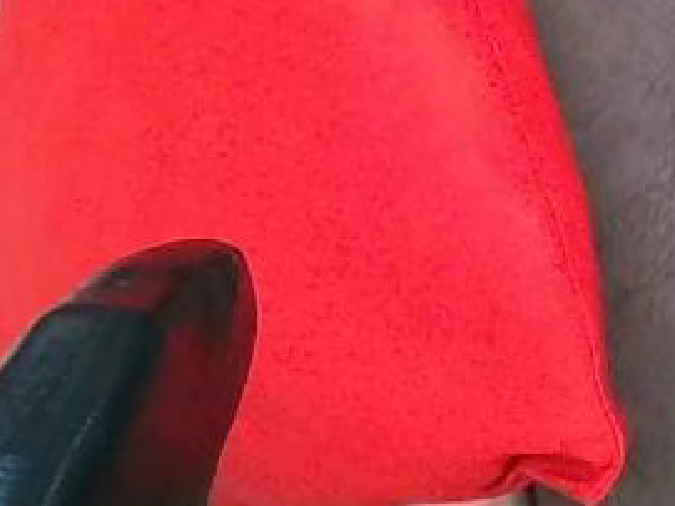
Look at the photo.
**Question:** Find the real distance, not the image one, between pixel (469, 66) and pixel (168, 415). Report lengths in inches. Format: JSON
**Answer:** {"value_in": 7.6}

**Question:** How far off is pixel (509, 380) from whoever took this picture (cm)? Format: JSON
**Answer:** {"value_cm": 23.3}

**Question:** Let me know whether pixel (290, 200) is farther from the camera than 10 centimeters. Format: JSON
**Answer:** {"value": true}

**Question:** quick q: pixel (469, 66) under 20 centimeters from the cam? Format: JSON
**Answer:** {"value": false}

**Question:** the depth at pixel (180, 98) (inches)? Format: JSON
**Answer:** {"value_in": 12.5}

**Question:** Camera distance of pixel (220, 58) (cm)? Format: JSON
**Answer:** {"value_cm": 30.0}

